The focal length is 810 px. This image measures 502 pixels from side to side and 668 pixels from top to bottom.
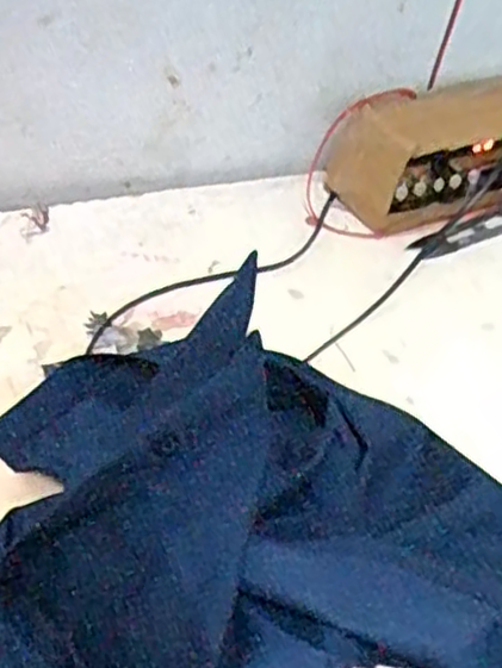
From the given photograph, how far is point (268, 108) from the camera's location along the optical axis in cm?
64.3

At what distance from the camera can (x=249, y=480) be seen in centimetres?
35.4

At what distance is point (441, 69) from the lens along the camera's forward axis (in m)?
0.71

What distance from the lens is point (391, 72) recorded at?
0.68 meters

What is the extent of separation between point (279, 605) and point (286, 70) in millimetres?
435

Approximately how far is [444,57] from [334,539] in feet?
1.59

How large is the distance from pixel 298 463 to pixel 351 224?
0.31 meters

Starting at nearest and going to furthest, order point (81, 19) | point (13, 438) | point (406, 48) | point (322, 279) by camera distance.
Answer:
point (13, 438) < point (81, 19) < point (322, 279) < point (406, 48)

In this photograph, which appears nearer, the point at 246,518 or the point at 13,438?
the point at 246,518

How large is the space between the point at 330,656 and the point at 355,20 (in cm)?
48.9

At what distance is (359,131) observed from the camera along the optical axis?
0.64 m

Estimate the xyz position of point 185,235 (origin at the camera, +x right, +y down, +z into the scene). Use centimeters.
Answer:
(-5.0, -7.4, 61.1)

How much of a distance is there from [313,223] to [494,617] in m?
0.36

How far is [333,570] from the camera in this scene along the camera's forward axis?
34.4cm

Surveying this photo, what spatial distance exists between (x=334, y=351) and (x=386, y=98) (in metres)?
0.22

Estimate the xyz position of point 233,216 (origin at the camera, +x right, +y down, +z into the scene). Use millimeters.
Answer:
(-15, -91, 629)

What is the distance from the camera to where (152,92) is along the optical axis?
594 millimetres

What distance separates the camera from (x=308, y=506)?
364 millimetres

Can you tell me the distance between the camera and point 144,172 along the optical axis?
638 millimetres

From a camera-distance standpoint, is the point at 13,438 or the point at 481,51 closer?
the point at 13,438

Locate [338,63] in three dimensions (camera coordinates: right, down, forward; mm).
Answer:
(67, -211, 650)

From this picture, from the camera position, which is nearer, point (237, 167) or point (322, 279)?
point (322, 279)

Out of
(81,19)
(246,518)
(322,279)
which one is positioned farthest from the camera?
(322,279)
